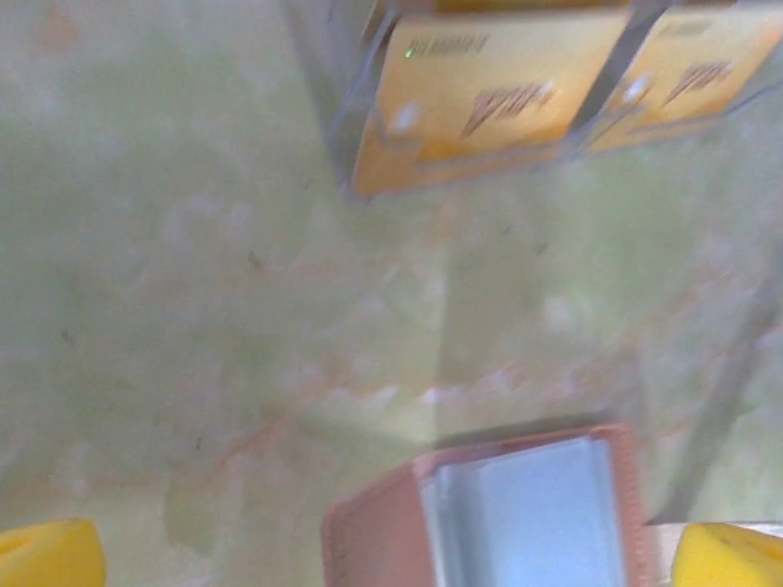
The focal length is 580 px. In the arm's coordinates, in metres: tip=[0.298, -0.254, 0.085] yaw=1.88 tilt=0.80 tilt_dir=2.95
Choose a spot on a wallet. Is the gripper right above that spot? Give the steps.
Wallet: pixel (489, 565)
Going straight down, the gripper lands at: (272, 481)
Gap right in the image ≈ 0.068 m
Gap up in the image ≈ -0.027 m
Image right, in the arm's axes = (cos(yaw), sin(yaw)) = (cos(1.88), sin(1.88)) = (-0.304, 0.953)
Image up, in the arm's axes = (-sin(yaw), cos(yaw)) = (-0.953, -0.304)
Move = gap right × image right + gap up × image up = 0.068 × (-0.304, 0.953) + (-0.027) × (-0.953, -0.304) = (0.005, 0.073) m
Target = tip + move = (0.298, -0.254) + (0.005, 0.073) = (0.303, -0.181) m
Distance to move = √(0.005² + 0.073²) = 0.073 m
Lined up (within 0.02 m)? 0.073 ≥ 0.02, so no
